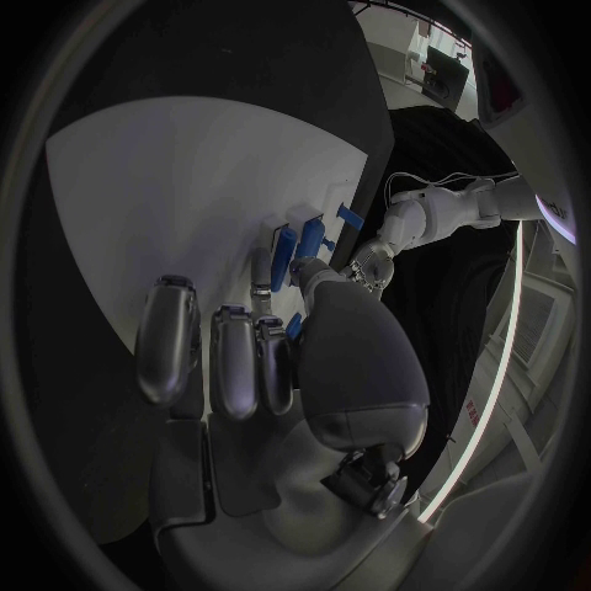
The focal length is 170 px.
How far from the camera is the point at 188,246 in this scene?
79 millimetres

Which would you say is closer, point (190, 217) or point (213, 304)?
point (190, 217)

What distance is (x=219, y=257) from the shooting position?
10.4cm

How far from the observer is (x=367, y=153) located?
0.262 metres

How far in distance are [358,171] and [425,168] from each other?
3.640ft

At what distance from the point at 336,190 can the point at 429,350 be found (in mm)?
978

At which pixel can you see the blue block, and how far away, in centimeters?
[283,253], 13.2 centimeters

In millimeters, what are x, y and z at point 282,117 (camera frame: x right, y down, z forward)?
(-5, -94, 86)

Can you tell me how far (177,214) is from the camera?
6.6cm

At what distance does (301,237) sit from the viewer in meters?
0.152

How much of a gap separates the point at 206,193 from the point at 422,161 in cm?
140.7

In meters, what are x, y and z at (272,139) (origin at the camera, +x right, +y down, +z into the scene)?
(-0.012, -0.081, 0.090)

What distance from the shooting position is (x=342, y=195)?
0.796 ft

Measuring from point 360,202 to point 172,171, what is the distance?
1.482 feet

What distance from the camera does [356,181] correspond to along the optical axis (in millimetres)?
275

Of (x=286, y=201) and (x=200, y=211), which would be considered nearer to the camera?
(x=200, y=211)

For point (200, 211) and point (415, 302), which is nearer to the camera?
point (200, 211)

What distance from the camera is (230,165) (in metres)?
0.077
